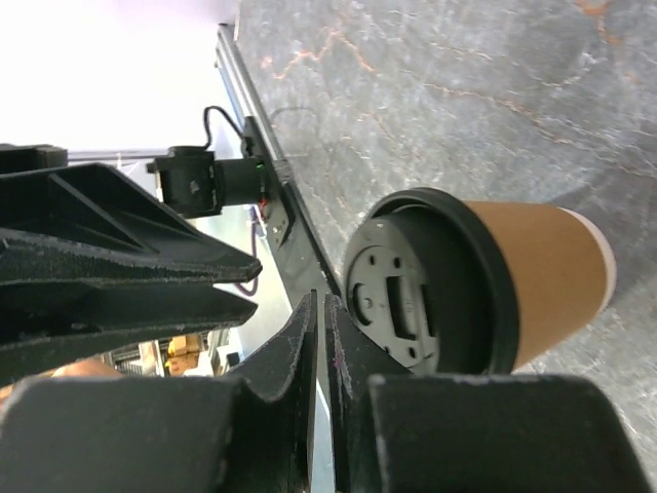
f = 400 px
1. Is the tan paper cup on the gripper's line, within 5 centimetres?
No
2. Is the black lid left or right of the gripper, and by how much, in centimeters? Roughly is fine.
3 to the right
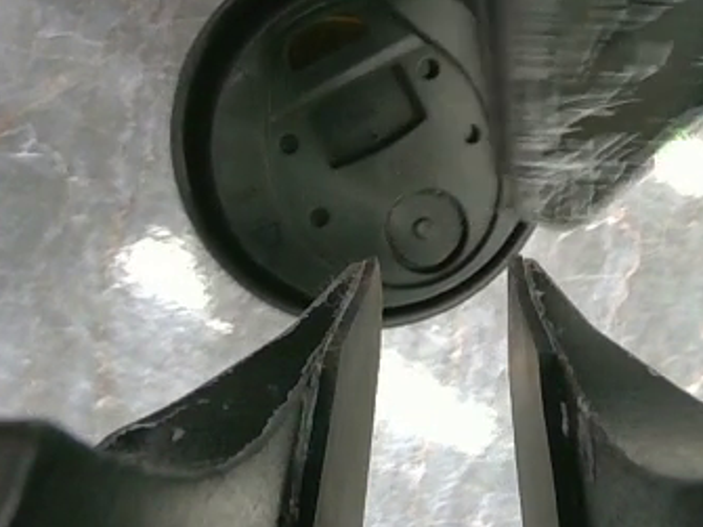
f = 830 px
3. Is the black lid on the gripper's line, within 4 centimetres?
Yes
